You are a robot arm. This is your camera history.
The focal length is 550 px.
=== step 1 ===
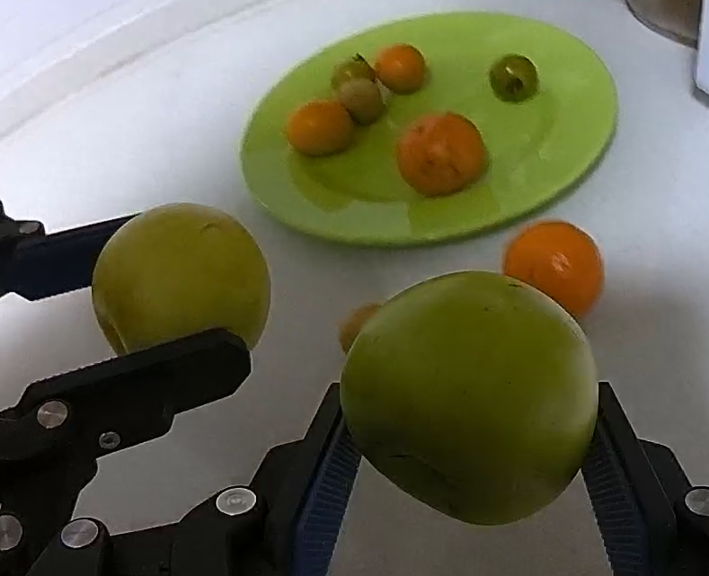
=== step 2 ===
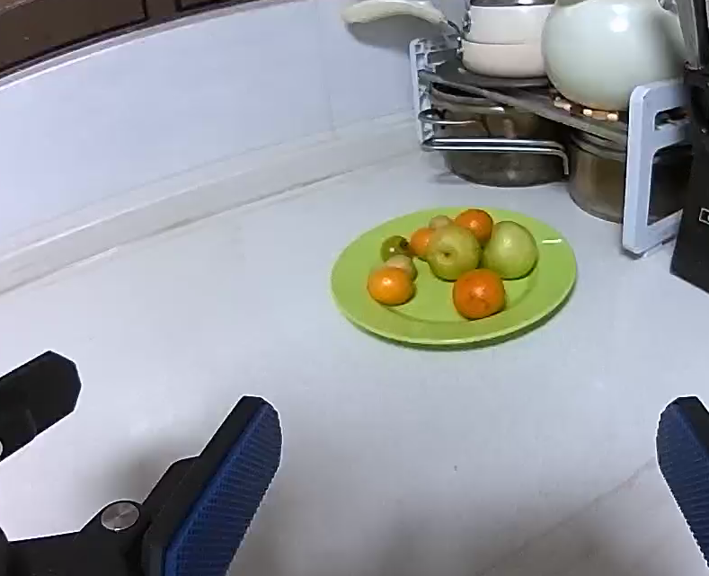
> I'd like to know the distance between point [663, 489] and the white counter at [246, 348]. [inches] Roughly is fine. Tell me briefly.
It's about 13 inches.
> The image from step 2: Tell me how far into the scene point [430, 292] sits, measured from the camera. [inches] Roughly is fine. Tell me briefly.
I'd estimate 19 inches.
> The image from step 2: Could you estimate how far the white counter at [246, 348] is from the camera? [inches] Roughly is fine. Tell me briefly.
Looks like 19 inches.
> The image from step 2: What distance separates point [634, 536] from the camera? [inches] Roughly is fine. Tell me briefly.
Point [634, 536] sits about 10 inches away.
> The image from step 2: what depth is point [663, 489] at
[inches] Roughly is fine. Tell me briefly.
11 inches, roughly.
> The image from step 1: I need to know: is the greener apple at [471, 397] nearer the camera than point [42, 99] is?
Yes
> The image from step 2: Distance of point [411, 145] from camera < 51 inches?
Yes
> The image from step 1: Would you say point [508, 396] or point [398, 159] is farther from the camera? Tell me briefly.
Point [398, 159] lies farther out.
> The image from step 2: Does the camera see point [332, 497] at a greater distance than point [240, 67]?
No
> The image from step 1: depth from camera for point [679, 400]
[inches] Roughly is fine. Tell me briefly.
That's 7 inches.
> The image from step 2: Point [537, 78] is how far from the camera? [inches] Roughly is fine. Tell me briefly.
Depth: 22 inches.
